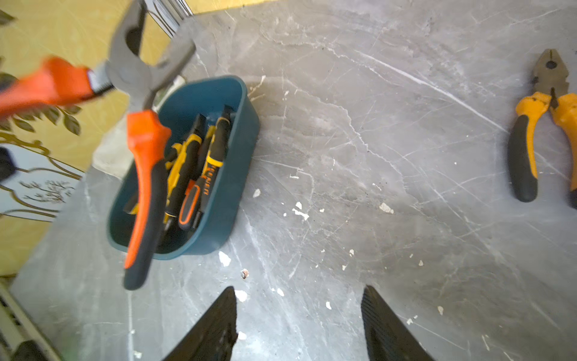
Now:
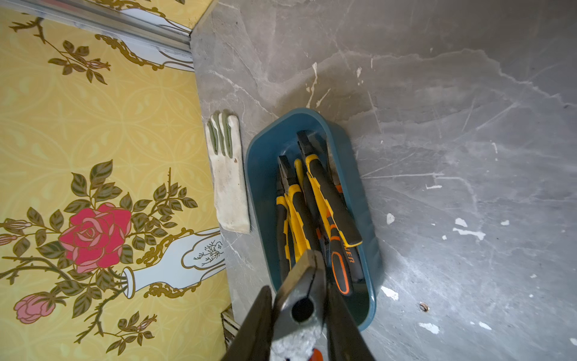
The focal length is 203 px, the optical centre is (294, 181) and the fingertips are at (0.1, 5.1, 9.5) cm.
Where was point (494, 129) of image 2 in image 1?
[337, 152]
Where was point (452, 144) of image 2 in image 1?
[314, 153]
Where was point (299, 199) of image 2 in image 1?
[194, 148]
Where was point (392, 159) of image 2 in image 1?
[278, 151]
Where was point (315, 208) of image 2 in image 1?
[203, 159]
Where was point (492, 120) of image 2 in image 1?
[338, 146]
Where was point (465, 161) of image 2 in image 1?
[317, 166]
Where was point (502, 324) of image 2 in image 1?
[292, 291]
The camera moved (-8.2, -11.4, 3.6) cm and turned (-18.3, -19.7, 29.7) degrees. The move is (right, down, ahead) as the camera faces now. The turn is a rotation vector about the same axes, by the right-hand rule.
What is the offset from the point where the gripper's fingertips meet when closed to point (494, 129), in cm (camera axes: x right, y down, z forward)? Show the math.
Match in image 1: (337, 152)
Lens distortion: small
Without the rotation = (337, 152) rotated by (18.3, 19.7, -29.7) degrees = (381, 28)
Shift in x = 381 - 494 = -113 px
Pixels from centre = 381 - 294 = 87 px
Depth = (focal length · move right - pixels from centre · move ahead) / shift = (203 · (-8.2) - 87 · 3.6) / (-113) = (-1664.6 - 313.2) / (-113) = -1977.8 / (-113) = 17.5 cm
Right of the camera ≈ 17.2 cm
Down from the camera ≈ -4.2 cm
Offset = (right, down, depth) - fingertips = (17.2, -4.2, 17.5) - (0.1, 5.1, 9.5) = (17.1, -9.3, 8.0) cm
Is that point where the fingertips would close? no
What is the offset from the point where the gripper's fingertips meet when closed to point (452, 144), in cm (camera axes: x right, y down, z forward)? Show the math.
Match in image 1: (314, 153)
Lens distortion: small
Without the rotation = (314, 153) rotated by (18.3, 19.7, -29.7) degrees = (354, 50)
Shift in x = 354 - 452 = -98 px
Pixels from centre = 354 - 294 = 60 px
Depth = (focal length · move right - pixels from centre · move ahead) / shift = (203 · (-8.2) - 60 · 3.6) / (-98) = (-1664.6 - 216) / (-98) = -1880.6 / (-98) = 19.2 cm
Right of the camera ≈ 14.9 cm
Down from the camera ≈ -3.3 cm
Offset = (right, down, depth) - fingertips = (14.9, -3.3, 19.2) - (0.1, 5.1, 9.5) = (14.8, -8.4, 9.7) cm
Is that point where the fingertips would close? no
